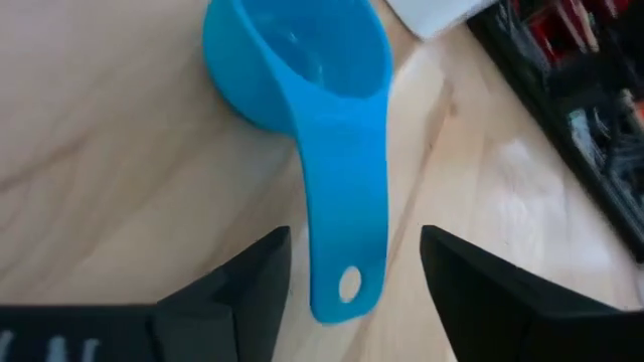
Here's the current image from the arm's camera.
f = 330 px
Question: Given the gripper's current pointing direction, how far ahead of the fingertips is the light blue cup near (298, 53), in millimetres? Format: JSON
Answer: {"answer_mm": 55}

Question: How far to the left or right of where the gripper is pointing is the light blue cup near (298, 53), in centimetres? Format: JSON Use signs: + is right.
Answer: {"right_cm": -2.2}

